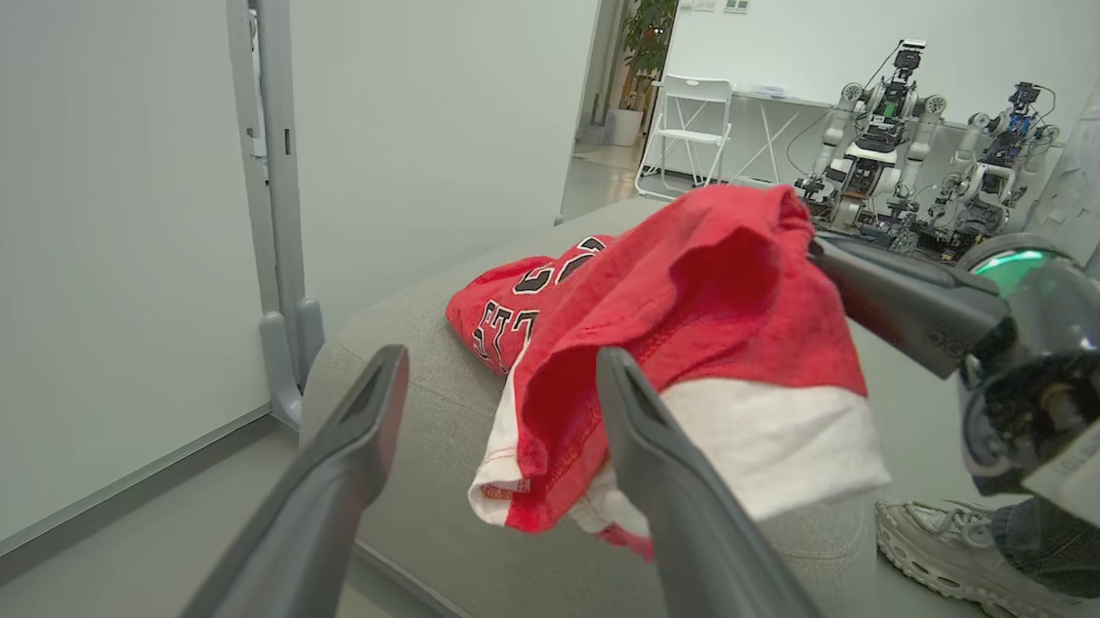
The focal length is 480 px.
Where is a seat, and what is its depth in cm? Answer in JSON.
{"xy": [684, 89], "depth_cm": 338.4}
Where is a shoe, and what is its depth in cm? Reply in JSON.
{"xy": [936, 543], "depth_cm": 68.0}
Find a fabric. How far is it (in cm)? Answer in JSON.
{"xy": [697, 291], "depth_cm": 14.7}
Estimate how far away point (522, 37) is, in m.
1.06
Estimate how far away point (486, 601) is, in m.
0.45
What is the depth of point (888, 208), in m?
2.29
